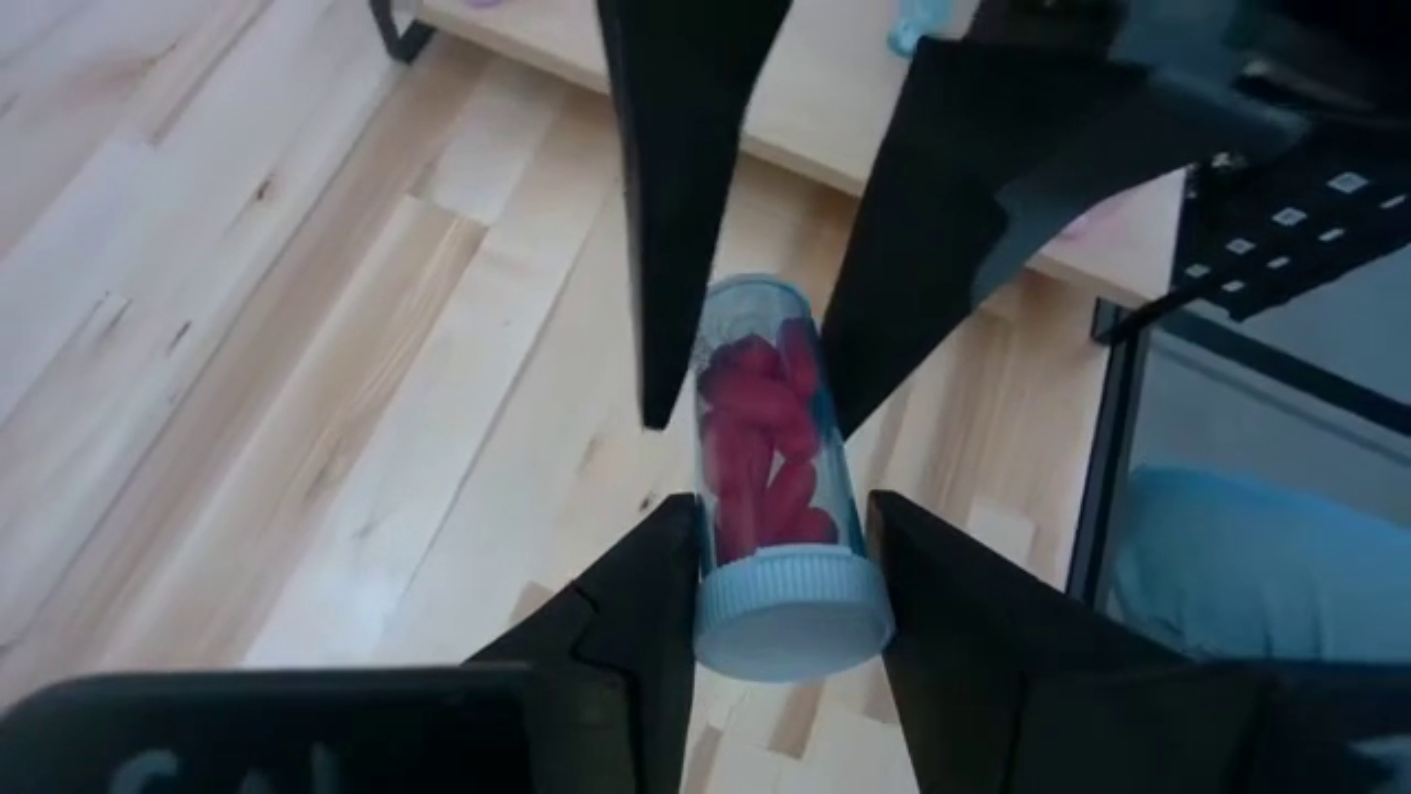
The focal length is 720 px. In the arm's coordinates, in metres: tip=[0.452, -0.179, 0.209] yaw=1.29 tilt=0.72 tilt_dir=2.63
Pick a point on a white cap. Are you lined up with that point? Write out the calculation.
White cap: at (796, 625)
Spot straight below the gripper: (778, 528)
Offset right in the picture ≈ -0.004 m
Offset up in the picture ≈ -0.015 m
Picture right, in the arm's axes = (cos(yaw), sin(yaw)) = (cos(1.29), sin(1.29)) = (0.277, 0.961)
Picture up, in the arm's axes = (-sin(yaw), cos(yaw)) = (-0.961, 0.277)
Move = offset right * picture right + offset up * picture up = -0.004 * (0.277, 0.961) + (-0.015) * (-0.961, 0.277) = (0.013, -0.008) m
Target = tip + move = (0.452, -0.179) + (0.013, -0.008) = (0.465, -0.187) m
Length of the move = sqrt(0.013^2 + (-0.008)^2) = 0.015 m
Lined up (within 0.02 m)? 0.015 < 0.02, so yes
